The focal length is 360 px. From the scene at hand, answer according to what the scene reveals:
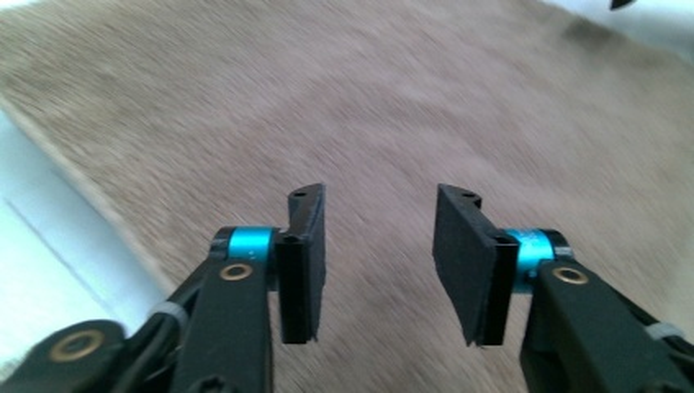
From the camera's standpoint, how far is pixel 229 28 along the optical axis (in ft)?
0.743

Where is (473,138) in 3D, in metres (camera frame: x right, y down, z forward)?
(0.073, -0.034, 0.204)

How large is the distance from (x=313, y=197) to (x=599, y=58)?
29.0 centimetres

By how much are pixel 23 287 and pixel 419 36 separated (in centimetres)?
25.7

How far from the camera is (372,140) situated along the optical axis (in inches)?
7.61

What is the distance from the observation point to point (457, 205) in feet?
0.300

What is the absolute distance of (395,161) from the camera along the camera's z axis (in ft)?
0.610

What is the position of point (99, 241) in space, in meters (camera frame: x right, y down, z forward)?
(-0.098, 0.018, 0.139)

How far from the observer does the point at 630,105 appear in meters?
0.242

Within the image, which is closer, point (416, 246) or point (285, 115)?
point (416, 246)

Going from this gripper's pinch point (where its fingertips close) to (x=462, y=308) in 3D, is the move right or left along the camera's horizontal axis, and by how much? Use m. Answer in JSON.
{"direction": "right", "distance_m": 0.018}

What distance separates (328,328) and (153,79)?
0.161 metres

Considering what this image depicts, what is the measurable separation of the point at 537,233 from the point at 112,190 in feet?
0.533

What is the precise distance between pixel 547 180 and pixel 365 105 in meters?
0.109

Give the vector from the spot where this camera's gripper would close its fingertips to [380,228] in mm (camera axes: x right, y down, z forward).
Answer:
(5, 7, 46)

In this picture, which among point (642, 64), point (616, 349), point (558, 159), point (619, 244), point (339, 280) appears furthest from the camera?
point (642, 64)

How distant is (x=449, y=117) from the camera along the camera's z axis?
0.214m

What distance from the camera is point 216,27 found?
22.5cm

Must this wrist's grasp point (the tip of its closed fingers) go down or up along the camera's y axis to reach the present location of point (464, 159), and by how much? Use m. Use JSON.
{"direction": "up", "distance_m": 0.028}

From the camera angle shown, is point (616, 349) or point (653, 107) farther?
point (653, 107)

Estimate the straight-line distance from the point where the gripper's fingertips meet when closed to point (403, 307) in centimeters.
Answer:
4.5

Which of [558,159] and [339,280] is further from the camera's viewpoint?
[558,159]

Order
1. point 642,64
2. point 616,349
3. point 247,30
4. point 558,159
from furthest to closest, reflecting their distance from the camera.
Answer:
point 642,64
point 247,30
point 558,159
point 616,349

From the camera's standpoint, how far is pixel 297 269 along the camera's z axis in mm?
74

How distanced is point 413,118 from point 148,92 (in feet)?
0.478

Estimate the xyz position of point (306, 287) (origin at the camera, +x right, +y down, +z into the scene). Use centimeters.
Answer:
(-0.9, 1.9, 7.5)

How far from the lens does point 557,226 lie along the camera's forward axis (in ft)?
0.563
